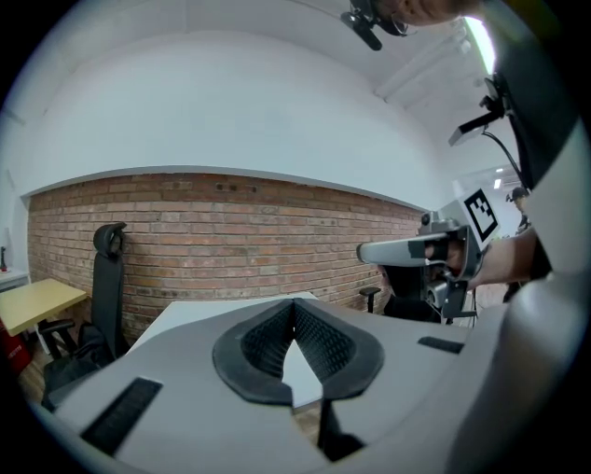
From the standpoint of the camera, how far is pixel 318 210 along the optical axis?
88.4 cm

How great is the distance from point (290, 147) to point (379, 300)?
1447mm

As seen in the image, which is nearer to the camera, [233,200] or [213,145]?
[213,145]

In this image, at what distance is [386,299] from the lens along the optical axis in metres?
1.14

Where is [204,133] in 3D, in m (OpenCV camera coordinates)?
(-0.425, -0.482, 0.500)

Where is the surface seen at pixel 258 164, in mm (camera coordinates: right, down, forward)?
(-173, -341, 608)

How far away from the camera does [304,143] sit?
2.287ft

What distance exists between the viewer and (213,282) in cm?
64.7

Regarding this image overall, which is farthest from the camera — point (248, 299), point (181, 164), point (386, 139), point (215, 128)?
point (386, 139)

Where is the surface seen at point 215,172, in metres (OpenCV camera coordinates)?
(-0.388, -0.316, 0.595)

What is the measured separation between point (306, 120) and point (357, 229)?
2.688 ft

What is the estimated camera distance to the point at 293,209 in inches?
32.22

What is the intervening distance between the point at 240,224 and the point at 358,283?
950 millimetres

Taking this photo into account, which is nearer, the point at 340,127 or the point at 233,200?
the point at 233,200

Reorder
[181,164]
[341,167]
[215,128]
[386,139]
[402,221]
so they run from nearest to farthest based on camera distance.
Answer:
[181,164] → [215,128] → [341,167] → [386,139] → [402,221]

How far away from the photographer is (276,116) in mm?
631

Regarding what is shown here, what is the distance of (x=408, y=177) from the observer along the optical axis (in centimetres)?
115.7

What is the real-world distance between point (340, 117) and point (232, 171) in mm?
857

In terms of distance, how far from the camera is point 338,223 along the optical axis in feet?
3.11

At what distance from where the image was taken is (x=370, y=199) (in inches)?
42.61

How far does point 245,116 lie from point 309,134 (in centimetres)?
36.5

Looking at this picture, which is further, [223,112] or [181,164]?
[223,112]
